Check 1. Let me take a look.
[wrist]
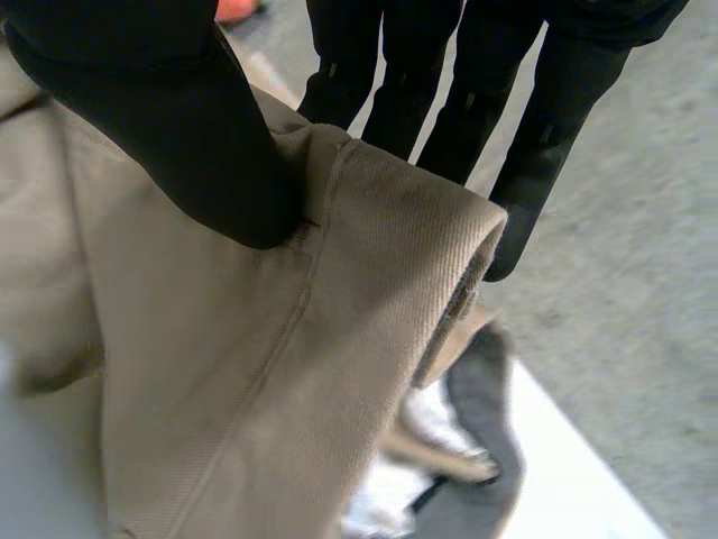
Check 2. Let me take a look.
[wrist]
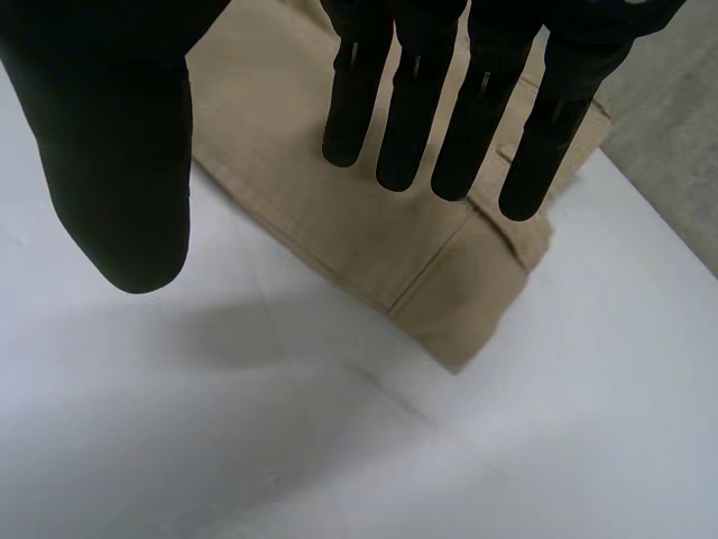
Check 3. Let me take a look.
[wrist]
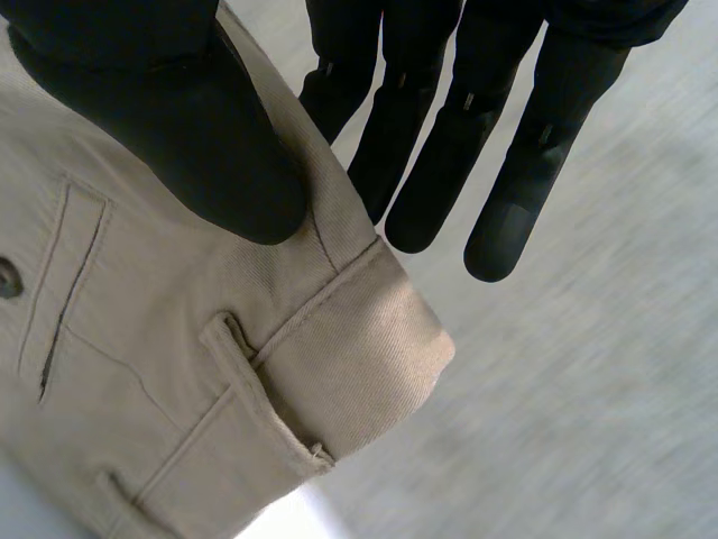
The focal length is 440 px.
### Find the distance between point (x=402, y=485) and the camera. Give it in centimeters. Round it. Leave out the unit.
49

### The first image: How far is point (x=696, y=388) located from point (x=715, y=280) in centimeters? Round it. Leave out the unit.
13

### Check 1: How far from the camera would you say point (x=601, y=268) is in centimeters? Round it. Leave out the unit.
56

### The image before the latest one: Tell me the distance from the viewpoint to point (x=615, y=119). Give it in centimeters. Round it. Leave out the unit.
56

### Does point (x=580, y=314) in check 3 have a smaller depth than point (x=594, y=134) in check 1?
yes

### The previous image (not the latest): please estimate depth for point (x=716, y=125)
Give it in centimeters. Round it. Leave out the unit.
48

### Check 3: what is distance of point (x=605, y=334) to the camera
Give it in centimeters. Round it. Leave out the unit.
47

